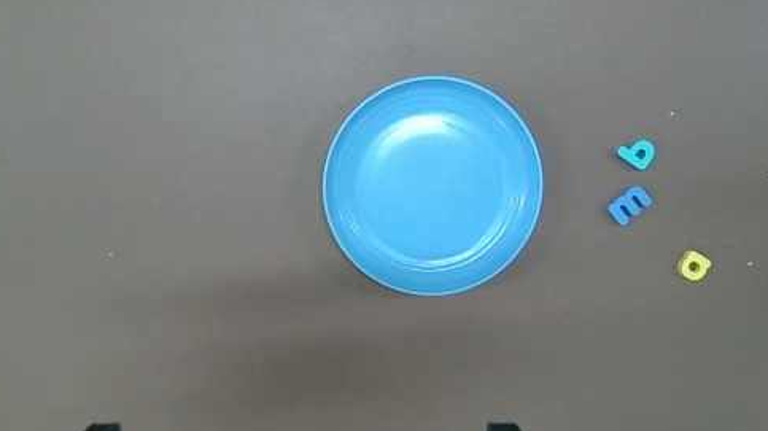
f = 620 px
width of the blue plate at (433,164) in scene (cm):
19.5
